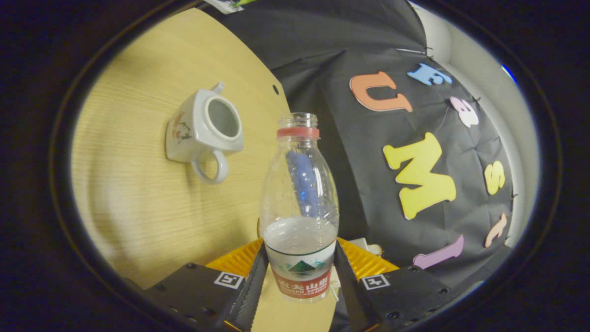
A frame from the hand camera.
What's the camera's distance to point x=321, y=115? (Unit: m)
0.709
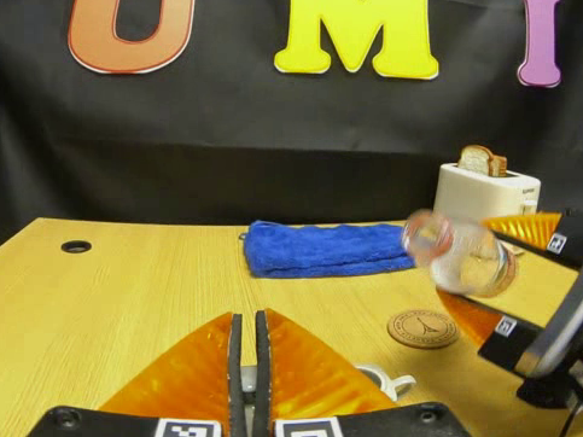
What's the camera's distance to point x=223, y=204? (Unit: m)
0.725
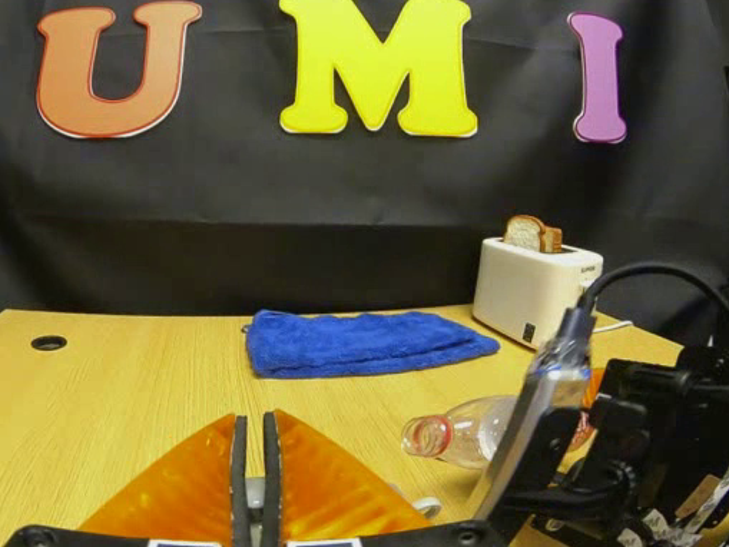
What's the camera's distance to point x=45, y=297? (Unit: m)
0.648
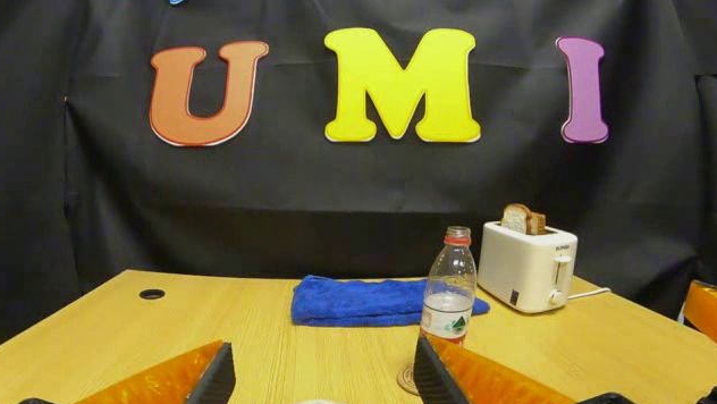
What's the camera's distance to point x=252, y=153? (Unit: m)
0.727
